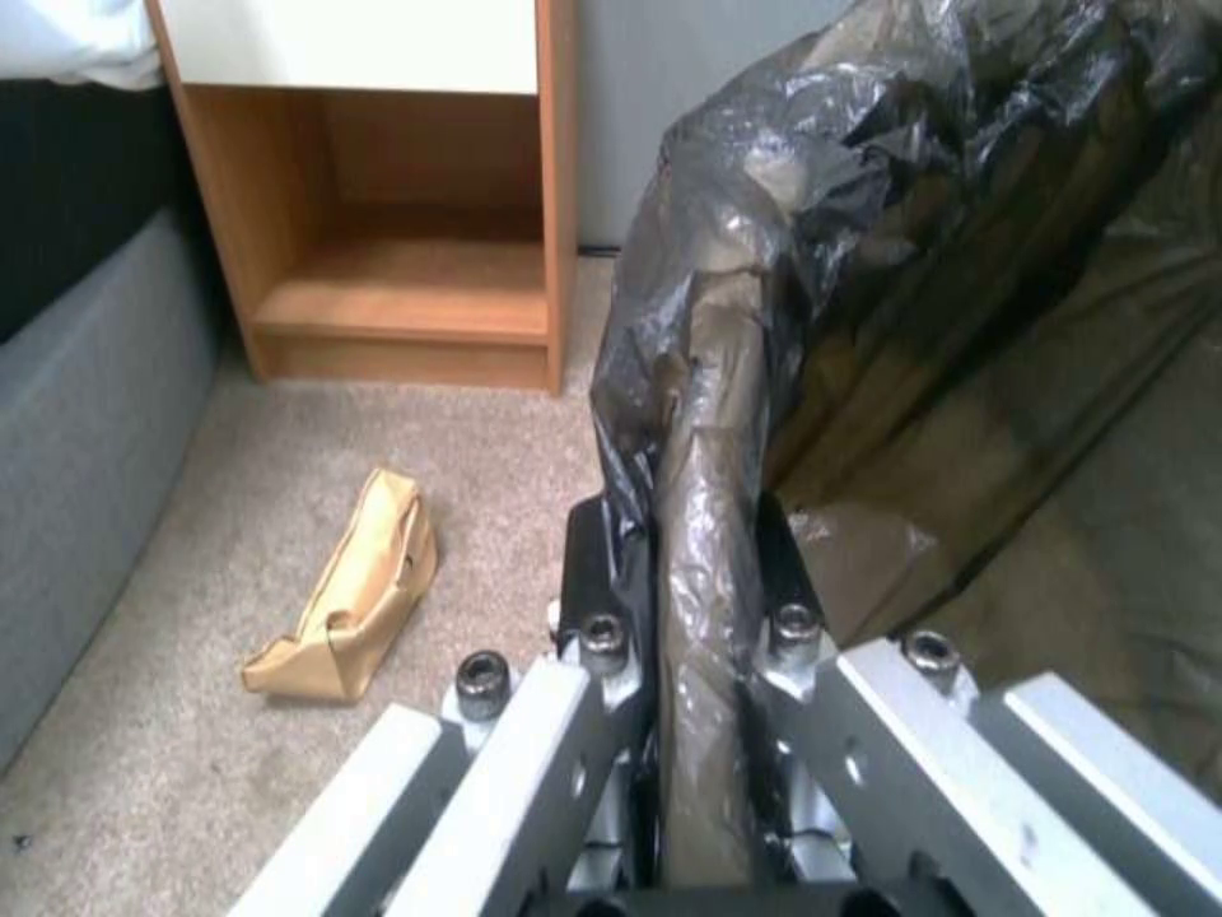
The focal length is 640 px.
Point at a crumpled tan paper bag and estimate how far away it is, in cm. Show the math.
Pixel: (349, 594)
Endpoints: (320, 578), (400, 631)
Apparent size = sqrt((400 - 320)^2 + (631 - 578)^2) = 96 px
True size ≈ 7.7 cm
Depth = focal length * true size / apparent size = 640 * 7.7 / 96 = 51.3 cm
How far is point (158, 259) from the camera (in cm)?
63.0
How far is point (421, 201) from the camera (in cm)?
98.2
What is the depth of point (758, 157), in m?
0.133
